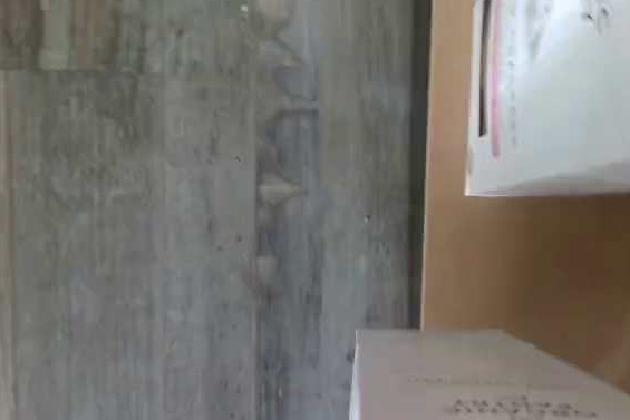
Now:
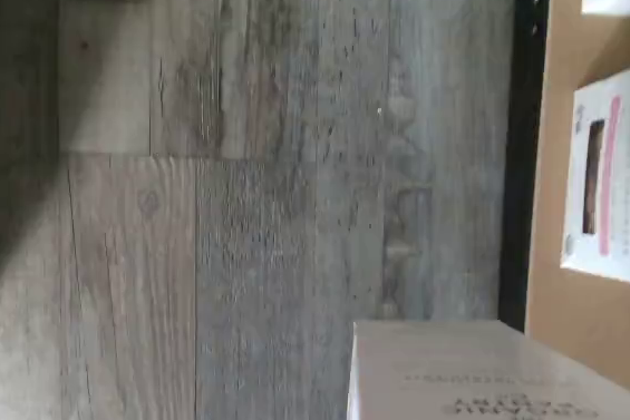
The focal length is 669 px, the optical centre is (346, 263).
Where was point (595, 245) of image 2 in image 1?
[489, 147]
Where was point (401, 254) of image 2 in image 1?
[281, 194]
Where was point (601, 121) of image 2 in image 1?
out of view
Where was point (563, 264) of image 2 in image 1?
[467, 190]
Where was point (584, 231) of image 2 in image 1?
[481, 132]
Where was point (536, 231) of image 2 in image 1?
[431, 147]
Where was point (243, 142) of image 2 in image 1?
[68, 48]
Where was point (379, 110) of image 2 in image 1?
[244, 8]
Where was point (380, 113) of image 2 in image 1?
[246, 11]
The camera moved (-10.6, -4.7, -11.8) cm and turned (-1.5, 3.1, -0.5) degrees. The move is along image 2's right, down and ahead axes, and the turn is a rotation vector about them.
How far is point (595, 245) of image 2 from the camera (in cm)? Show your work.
In image 1: (489, 147)
Lens distortion: small
Without the rotation = (489, 147) rotated by (1.5, -3.1, 0.5) degrees = (453, 131)
Shift in x = 453 − 595 = -142 px
Pixels from centre = 453 − 346 = 107 px
Depth = (focal length × move right − pixels from centre × move ahead) / shift = (669 × (-10.6) − 107 × (-11.8)) / (-142) = (-7091.4 − (-1262.6)) / (-142) = -5828.8 / (-142) = 41.0 cm
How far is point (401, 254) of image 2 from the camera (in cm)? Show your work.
In image 1: (281, 194)
Lens distortion: small
Without the rotation = (281, 194) rotated by (1.5, -3.1, 0.5) degrees = (245, 175)
Shift in x = 245 − 401 = -156 px
Pixels from centre = 245 − 346 = -101 px
Depth = (focal length × move right − pixels from centre × move ahead) / shift = (669 × (-10.6) − (-101) × (-11.8)) / (-156) = (-7091.4 − 1191.8) / (-156) = -8283.2 / (-156) = 53.1 cm
